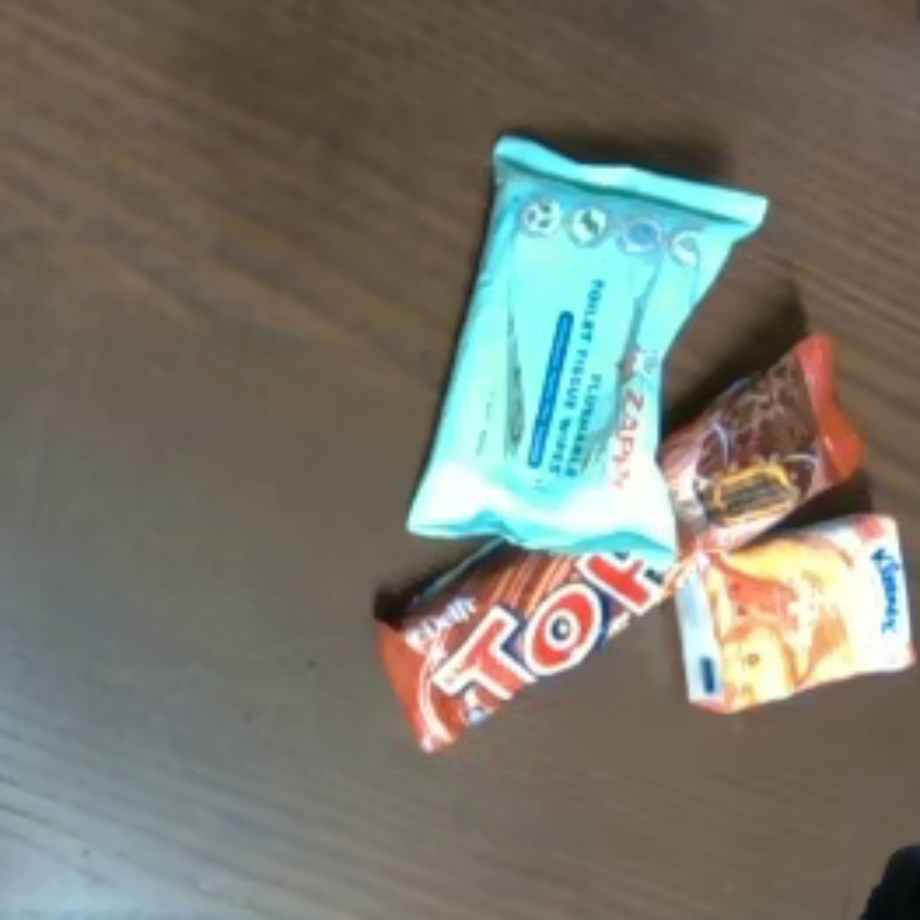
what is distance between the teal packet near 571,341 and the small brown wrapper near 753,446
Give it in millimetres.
72 millimetres
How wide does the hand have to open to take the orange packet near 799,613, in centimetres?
5.1 centimetres
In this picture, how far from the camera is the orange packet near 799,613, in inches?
14.6 inches
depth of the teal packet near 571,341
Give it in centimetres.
34.9 centimetres
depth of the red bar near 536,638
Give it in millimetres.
363 millimetres
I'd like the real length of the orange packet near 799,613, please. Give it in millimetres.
76 millimetres
